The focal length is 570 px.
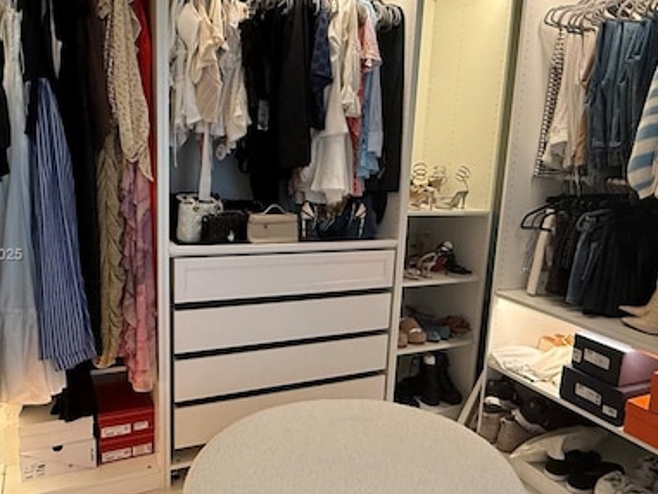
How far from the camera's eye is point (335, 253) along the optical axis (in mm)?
2192

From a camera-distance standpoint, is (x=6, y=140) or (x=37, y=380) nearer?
(x=6, y=140)

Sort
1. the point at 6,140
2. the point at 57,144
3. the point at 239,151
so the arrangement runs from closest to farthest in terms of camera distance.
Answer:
the point at 6,140 < the point at 57,144 < the point at 239,151

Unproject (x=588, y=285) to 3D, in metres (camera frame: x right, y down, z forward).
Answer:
(0.93, 0.14, 2.00)

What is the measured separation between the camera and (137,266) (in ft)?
6.43

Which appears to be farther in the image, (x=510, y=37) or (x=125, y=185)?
(x=510, y=37)

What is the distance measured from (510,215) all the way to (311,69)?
38.5 inches

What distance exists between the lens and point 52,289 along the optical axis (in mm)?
1799

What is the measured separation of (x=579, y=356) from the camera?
2000 mm

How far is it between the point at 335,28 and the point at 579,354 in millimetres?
1455

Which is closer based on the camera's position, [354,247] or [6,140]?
[6,140]

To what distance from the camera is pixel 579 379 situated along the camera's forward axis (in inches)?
78.7

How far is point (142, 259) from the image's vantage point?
196 centimetres

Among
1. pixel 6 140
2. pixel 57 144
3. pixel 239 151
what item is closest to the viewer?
pixel 6 140

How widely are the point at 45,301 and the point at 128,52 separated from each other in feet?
2.66

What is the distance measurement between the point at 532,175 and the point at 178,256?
4.64 feet

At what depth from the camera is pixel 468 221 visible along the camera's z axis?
103 inches

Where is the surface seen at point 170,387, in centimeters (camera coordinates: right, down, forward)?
(-55, 49, 200)

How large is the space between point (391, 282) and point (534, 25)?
1.15 meters

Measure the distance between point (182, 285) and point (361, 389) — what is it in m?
0.89

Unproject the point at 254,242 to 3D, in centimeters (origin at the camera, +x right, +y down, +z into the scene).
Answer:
(-26, -1, 206)

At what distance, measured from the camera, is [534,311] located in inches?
90.5

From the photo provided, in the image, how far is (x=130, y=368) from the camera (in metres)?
2.03
